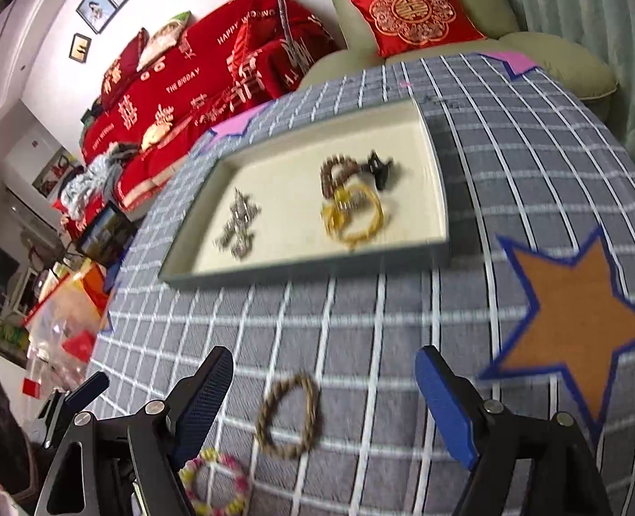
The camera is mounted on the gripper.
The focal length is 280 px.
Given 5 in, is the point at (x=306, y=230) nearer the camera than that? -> No
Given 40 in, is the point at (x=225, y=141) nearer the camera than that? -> Yes
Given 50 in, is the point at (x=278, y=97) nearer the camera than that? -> Yes
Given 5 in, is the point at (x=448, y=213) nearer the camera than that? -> No
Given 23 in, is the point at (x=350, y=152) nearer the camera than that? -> Yes
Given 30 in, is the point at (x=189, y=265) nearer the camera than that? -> Yes
